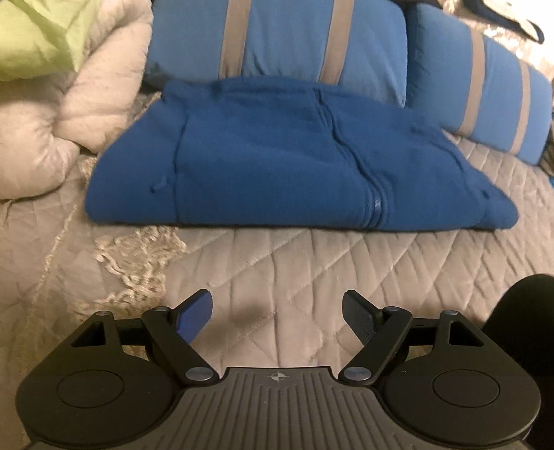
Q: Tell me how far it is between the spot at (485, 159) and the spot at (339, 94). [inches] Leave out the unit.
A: 17.0
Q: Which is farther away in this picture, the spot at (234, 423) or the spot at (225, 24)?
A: spot at (225, 24)
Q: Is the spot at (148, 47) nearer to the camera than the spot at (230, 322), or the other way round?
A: spot at (230, 322)
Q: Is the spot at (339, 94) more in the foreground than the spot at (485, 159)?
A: Yes
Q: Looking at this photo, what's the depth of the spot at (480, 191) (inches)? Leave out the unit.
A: 9.9
